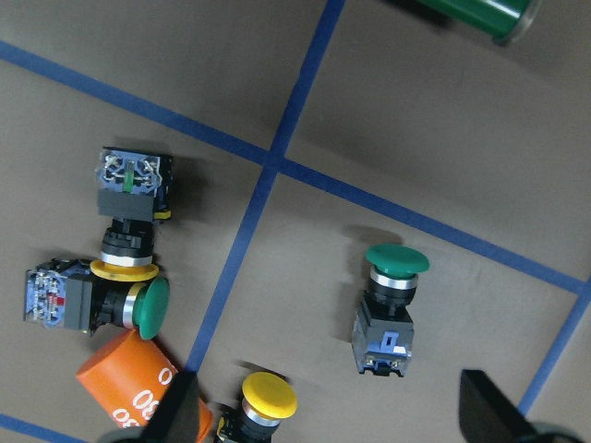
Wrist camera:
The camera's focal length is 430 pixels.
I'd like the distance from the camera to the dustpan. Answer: Not in this picture
